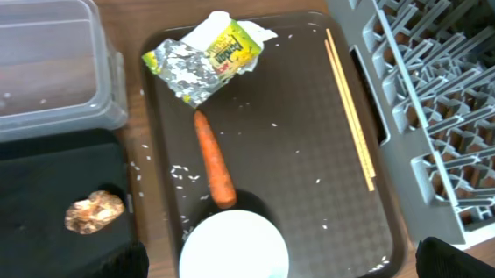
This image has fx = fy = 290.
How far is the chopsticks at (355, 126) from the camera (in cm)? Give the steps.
Actual size ≈ 25.5 cm
Edge pixels: (326, 30), (374, 189)
Size in the image = √((374 - 326)² + (189 - 30)²) = 166 px
Depth = focal length · actual size / size in the image = 290 · 25.5 / 166 = 44.5 cm
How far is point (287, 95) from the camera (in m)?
0.42
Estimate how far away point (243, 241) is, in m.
0.35
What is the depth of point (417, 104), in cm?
33.6
